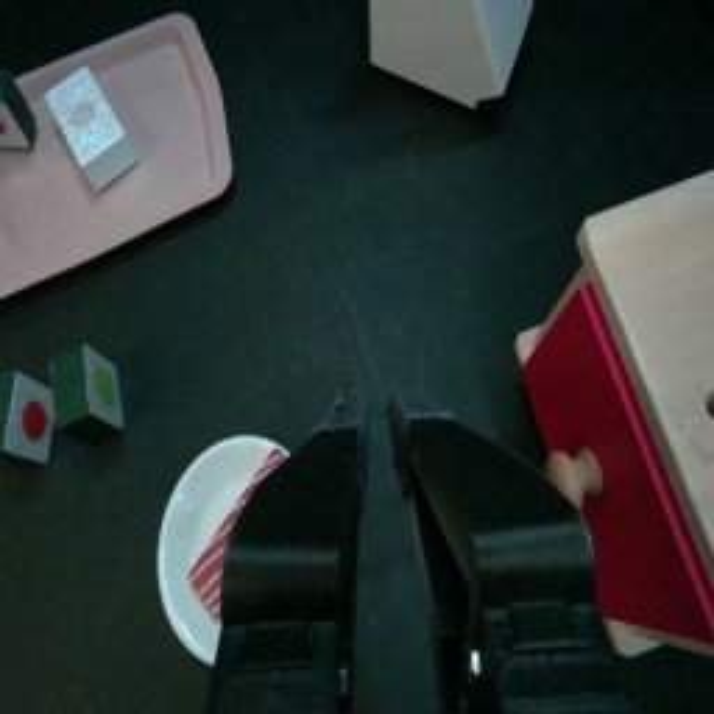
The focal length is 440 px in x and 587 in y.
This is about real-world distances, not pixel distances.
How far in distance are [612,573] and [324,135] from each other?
0.30m

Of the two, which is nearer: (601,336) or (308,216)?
(601,336)

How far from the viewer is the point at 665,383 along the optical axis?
16.8 centimetres

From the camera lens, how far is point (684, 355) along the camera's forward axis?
6.73 inches

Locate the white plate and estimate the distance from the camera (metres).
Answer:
(199, 497), 0.279 metres

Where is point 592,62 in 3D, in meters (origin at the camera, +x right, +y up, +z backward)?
(0.196, 0.184, -0.365)

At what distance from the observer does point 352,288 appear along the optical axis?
1.054 feet

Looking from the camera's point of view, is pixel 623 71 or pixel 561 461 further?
pixel 623 71

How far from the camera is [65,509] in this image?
0.29m

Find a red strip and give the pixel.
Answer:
(213,570)

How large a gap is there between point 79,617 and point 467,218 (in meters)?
0.33

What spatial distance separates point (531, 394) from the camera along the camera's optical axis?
27.8 centimetres

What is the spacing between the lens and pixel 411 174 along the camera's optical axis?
1.131 feet

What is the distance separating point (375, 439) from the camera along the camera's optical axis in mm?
297

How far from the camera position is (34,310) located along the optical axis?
0.33m

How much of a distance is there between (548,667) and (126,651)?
295 mm

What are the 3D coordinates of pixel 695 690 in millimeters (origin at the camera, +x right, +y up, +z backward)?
(194, -145, -251)

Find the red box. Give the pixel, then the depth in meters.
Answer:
(609, 408), 0.192 meters

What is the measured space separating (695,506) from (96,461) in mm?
334

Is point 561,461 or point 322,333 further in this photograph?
point 322,333
